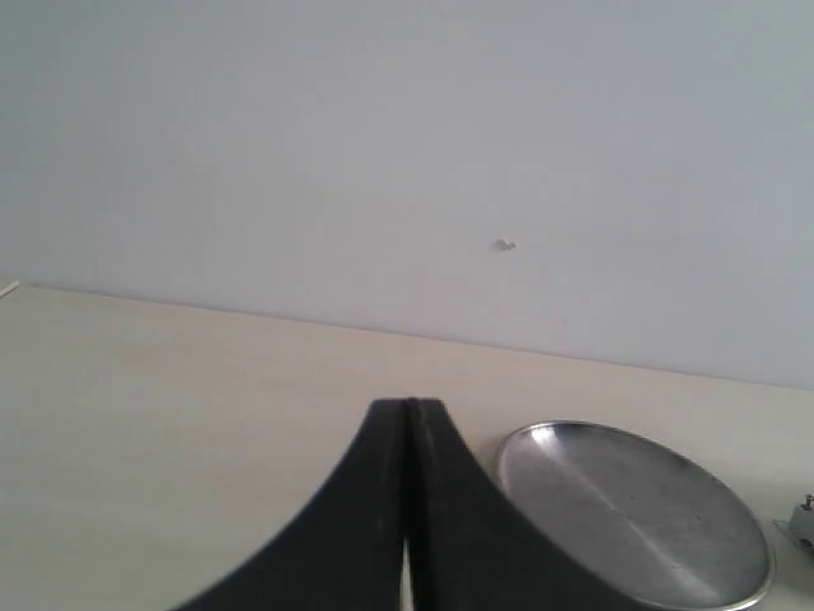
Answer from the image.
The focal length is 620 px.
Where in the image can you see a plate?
x=637, y=523
